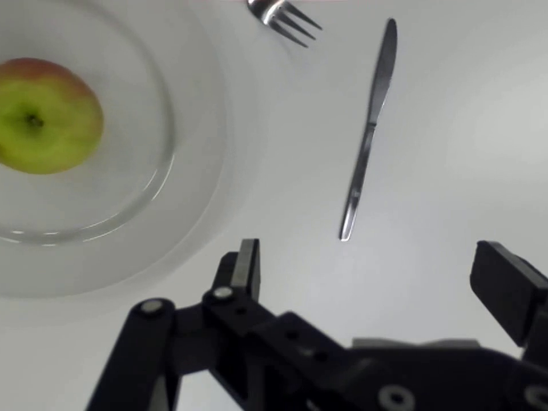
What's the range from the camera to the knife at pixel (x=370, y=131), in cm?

36.7 centimetres.

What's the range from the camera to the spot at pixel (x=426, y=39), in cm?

35.6 centimetres.

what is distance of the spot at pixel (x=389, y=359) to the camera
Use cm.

8.4 centimetres.

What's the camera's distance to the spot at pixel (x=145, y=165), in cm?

30.6 centimetres.

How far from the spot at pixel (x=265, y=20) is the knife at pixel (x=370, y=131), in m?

0.137 metres.

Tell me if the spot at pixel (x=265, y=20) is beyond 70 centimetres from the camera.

Nope.

